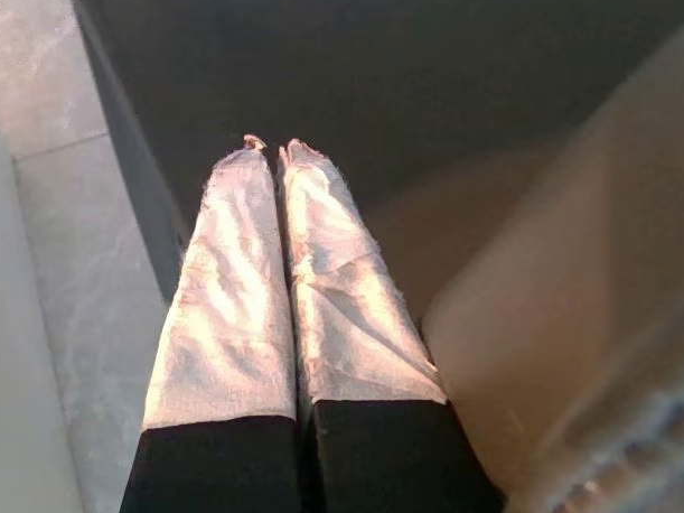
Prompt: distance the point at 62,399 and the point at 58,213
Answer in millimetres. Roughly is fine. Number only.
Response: 262

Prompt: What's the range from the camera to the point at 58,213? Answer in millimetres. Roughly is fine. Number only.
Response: 948

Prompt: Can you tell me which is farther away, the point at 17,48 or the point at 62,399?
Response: point at 17,48

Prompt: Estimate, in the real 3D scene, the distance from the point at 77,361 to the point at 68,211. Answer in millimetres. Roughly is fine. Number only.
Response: 219

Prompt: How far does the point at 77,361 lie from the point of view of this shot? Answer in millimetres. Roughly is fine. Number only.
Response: 854

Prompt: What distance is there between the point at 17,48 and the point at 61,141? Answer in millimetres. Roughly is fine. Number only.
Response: 228

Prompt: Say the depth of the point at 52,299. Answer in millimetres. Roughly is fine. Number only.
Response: 891

